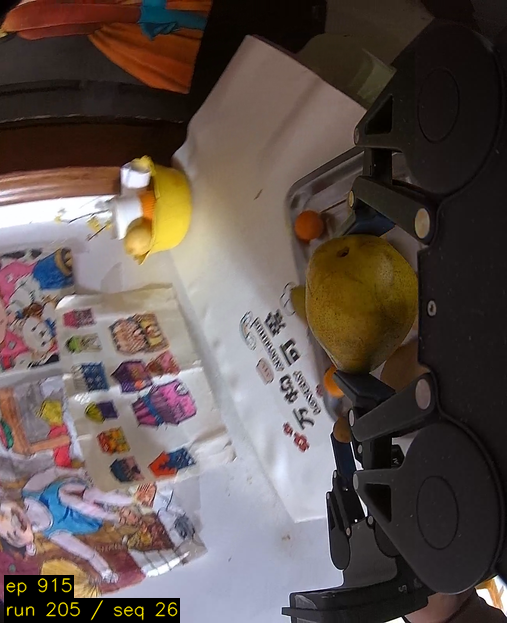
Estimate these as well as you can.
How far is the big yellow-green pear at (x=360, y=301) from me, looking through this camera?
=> About 107 mm.
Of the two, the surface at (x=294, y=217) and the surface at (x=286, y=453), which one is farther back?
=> The surface at (x=286, y=453).
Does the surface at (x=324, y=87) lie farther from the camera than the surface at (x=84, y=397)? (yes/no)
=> No.
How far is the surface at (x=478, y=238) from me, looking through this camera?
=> About 41 mm.
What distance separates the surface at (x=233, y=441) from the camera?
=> About 503 mm.
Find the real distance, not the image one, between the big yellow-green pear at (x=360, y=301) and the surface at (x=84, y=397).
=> About 466 mm.
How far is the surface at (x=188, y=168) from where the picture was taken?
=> About 528 mm.
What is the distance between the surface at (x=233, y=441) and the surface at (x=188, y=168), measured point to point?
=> About 542 mm.
